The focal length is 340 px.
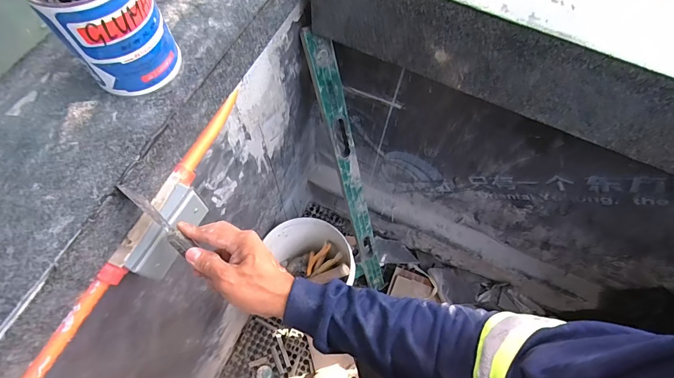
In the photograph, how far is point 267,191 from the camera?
2.977ft

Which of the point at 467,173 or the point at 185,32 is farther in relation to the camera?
the point at 467,173

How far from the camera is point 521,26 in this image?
0.465 m

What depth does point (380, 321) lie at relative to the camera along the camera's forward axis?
1.127ft

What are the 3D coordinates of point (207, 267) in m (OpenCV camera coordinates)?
(-0.137, 0.084, 0.365)

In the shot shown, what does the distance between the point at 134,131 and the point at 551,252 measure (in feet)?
3.830

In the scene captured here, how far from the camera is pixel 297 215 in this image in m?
1.294

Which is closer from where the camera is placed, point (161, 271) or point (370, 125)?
point (161, 271)

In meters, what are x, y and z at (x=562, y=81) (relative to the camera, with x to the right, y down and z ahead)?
(0.333, -0.159, 0.508)

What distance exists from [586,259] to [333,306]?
100.4 cm

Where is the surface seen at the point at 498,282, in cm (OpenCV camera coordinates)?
(61.3, 35.5, 131.0)

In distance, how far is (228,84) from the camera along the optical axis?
0.471m

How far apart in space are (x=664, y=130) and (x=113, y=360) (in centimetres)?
91.3

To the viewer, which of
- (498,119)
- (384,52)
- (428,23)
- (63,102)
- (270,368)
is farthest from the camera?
(270,368)

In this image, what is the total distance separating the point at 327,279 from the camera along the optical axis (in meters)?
1.022

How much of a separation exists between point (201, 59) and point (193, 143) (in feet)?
0.350

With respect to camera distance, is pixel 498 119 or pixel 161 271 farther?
pixel 498 119

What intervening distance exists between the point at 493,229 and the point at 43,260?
1.103 m

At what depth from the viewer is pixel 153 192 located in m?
0.415

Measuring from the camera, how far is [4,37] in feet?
1.795

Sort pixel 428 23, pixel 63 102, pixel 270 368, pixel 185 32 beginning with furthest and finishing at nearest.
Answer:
pixel 270 368 → pixel 428 23 → pixel 185 32 → pixel 63 102

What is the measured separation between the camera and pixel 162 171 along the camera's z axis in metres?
0.416

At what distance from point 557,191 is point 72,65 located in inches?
37.11
